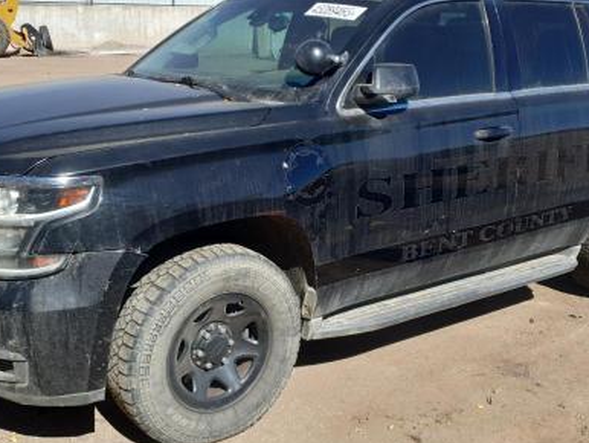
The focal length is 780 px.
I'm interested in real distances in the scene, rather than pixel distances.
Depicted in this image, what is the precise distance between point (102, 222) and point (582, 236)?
123 inches

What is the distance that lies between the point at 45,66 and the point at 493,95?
1761cm

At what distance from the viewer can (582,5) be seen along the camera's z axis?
185 inches

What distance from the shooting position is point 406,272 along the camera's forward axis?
3.86m

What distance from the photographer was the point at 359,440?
11.2 ft

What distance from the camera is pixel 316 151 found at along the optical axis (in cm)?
334

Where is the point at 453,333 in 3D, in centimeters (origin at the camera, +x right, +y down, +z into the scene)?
(93, 65, 457)

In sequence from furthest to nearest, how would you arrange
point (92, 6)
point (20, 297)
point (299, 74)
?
point (92, 6)
point (299, 74)
point (20, 297)

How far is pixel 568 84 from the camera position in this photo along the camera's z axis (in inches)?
176

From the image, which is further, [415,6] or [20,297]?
[415,6]

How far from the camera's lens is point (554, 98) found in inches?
170

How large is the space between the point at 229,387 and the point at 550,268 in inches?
85.7

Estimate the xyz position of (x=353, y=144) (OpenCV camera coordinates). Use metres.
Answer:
(0.26, -0.34, 3.45)

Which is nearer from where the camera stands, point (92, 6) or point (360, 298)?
point (360, 298)

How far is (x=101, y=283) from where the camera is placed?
2.86 meters

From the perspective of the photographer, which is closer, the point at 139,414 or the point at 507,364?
the point at 139,414

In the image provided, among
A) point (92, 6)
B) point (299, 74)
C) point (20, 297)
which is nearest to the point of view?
point (20, 297)

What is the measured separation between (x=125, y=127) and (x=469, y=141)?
1747 millimetres

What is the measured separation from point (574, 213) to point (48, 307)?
10.2ft

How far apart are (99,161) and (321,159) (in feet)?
3.20

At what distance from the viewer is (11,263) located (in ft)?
9.15

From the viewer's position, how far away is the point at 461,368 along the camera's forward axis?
13.5ft

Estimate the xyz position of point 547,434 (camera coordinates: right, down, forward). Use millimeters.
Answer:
(1118, 941, 3502)
